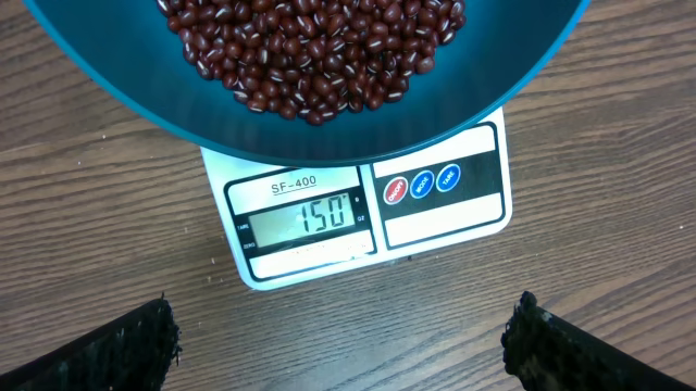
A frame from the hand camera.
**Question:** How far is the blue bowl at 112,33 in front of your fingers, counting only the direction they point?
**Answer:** Around 49 mm.

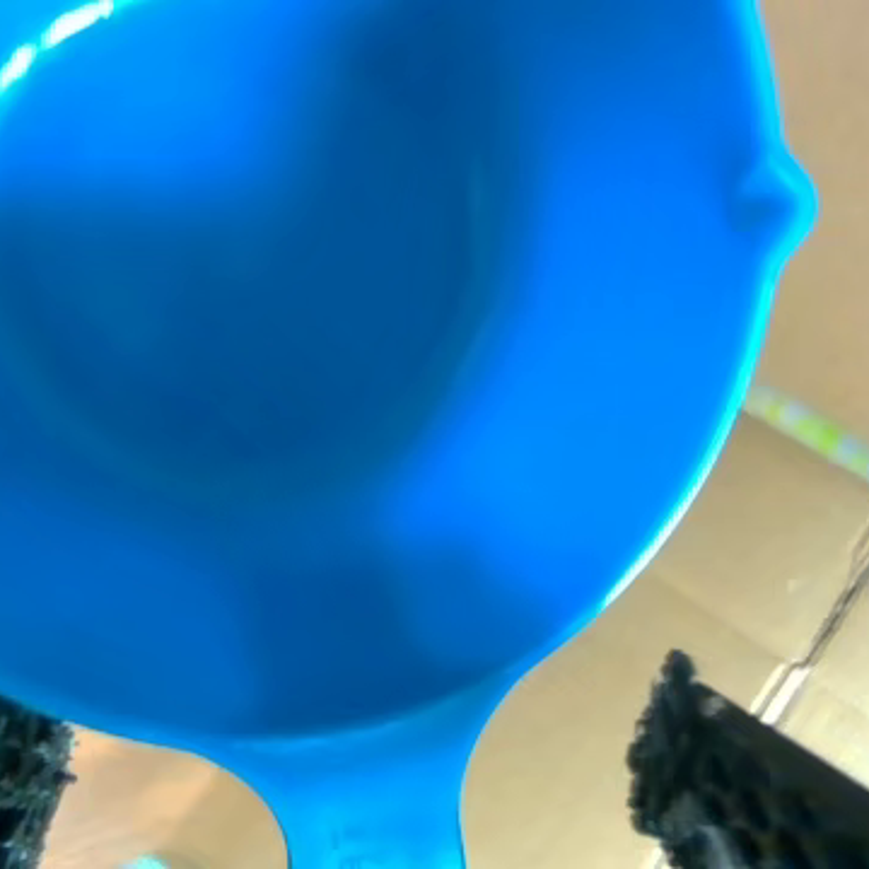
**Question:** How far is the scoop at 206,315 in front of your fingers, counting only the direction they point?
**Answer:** Around 31 mm.

